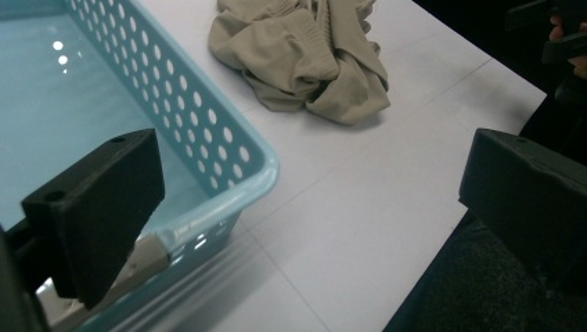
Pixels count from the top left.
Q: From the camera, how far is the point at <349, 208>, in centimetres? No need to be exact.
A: It's roughly 25 centimetres from the lens.
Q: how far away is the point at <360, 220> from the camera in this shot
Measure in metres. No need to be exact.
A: It's roughly 0.24 metres from the lens.
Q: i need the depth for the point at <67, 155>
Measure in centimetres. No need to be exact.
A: Roughly 20 centimetres from the viewpoint.
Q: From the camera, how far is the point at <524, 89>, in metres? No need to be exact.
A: Depth: 0.49 metres.
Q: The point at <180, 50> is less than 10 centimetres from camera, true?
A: No
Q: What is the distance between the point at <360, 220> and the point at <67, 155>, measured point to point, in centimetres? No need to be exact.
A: Straight line: 22 centimetres.
